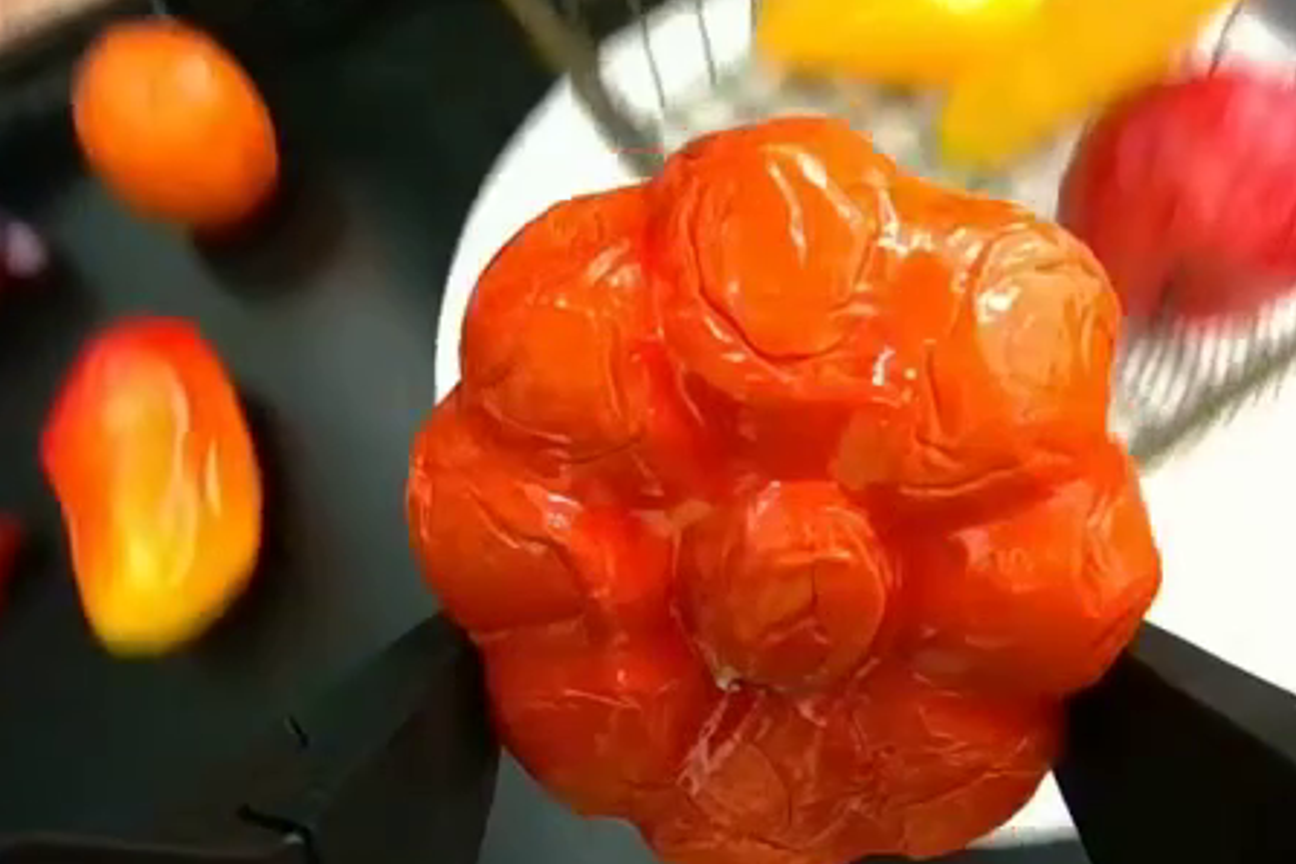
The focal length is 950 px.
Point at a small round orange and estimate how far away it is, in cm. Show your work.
Pixel: (172, 123)
Edges: (110, 189), (235, 64)
Apparent size = √((235 − 110)² + (189 − 64)²) = 177 px
Real size ≈ 6.9 cm
Depth = focal length × real size / apparent size = 950 × 6.9 / 177 = 37.0 cm
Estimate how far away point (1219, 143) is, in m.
0.262
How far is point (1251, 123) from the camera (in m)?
0.261
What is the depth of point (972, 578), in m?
0.079
